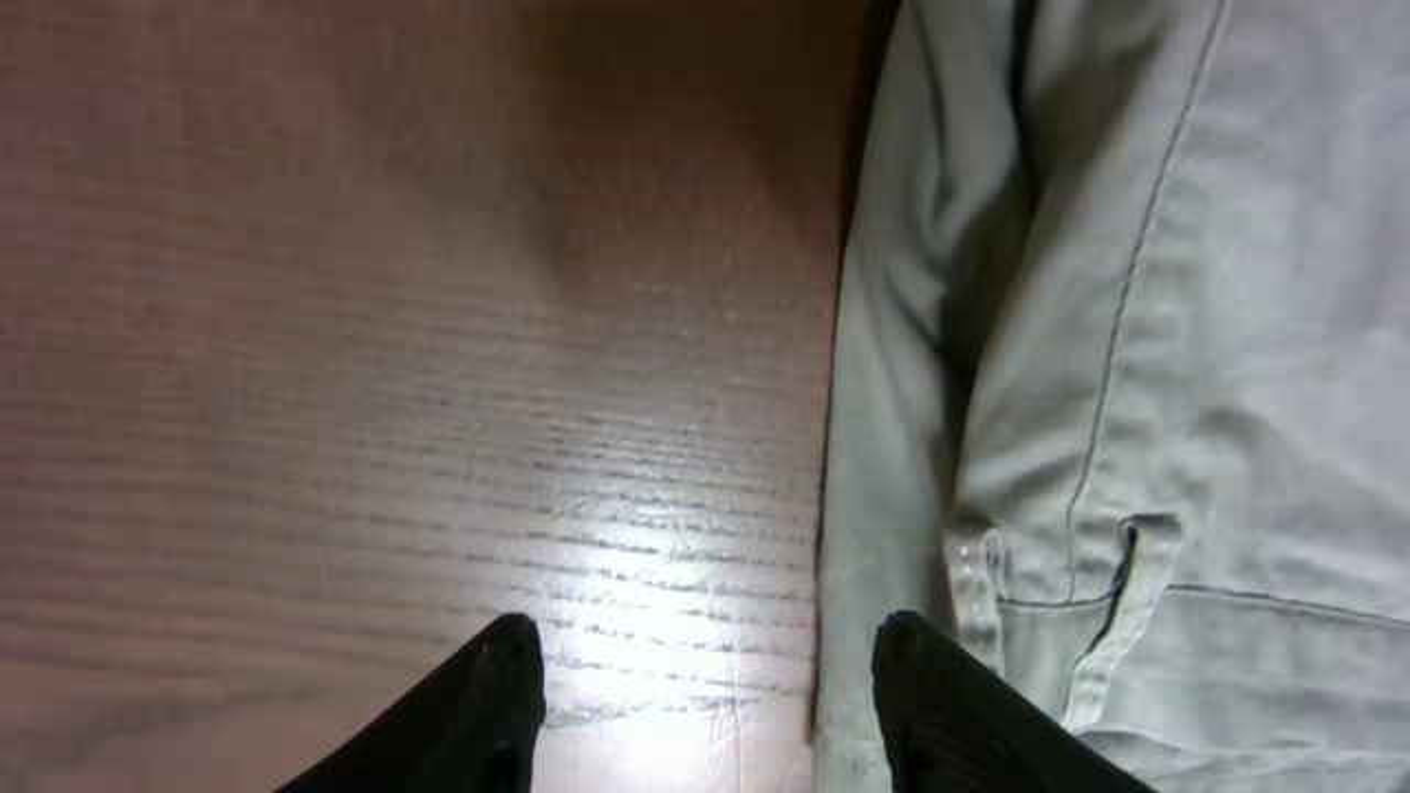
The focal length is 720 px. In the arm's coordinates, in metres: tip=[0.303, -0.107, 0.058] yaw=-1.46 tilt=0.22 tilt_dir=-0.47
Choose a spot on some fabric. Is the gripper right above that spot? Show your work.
Fabric: at (1118, 448)
Going straight down, the gripper lands at: (669, 465)
Gap right in the image: about 0.094 m
Gap up in the image: about 0.008 m
Image right, in the arm's axes = (cos(yaw), sin(yaw)) = (cos(-1.46), sin(-1.46)) = (0.111, -0.994)
Image up, in the arm's axes = (-sin(yaw), cos(yaw)) = (0.994, 0.111)
Move = gap right * image right + gap up * image up = 0.094 * (0.111, -0.994) + 0.008 * (0.994, 0.111) = (0.018, -0.093) m
Goal = tip + move = (0.303, -0.107) + (0.018, -0.093) = (0.321, -0.200) m
Distance to move = sqrt(0.018^2 + (-0.093)^2) = 0.095 m
Lined up (within 0.02 m)? 0.095 >= 0.02, so no
